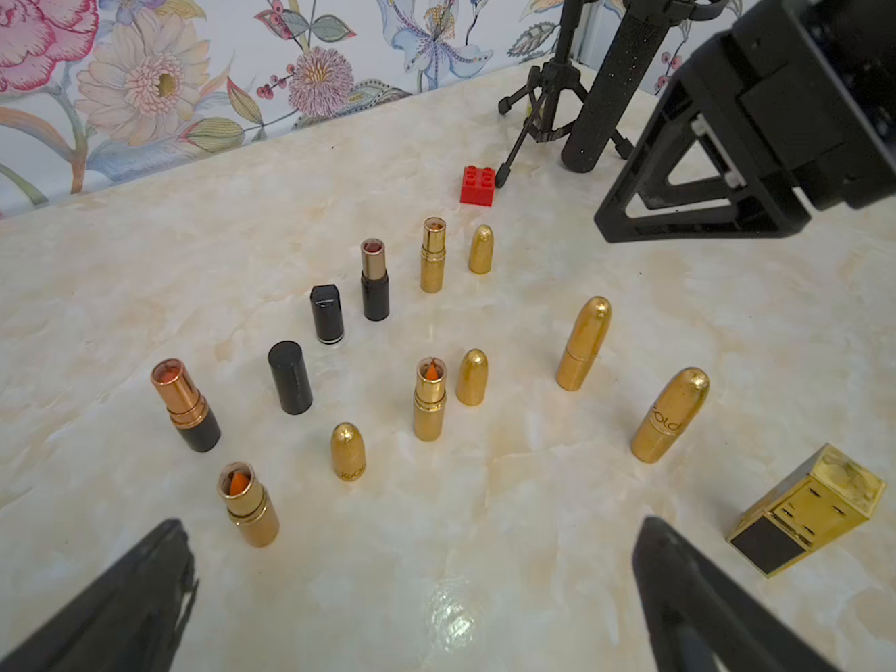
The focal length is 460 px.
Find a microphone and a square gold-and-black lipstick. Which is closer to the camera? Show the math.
Microphone: at (610, 83), depth ≈ 42.9 cm
Square gold-and-black lipstick: at (803, 510), depth ≈ 20.7 cm
Comparison: 20.7 < 42.9
Closer: square gold-and-black lipstick
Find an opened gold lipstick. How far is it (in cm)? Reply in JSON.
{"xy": [250, 506], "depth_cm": 21.2}
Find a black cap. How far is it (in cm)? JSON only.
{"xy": [290, 378], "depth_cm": 27.1}
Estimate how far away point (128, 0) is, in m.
0.426
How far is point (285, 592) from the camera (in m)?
0.227
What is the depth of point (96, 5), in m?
0.414
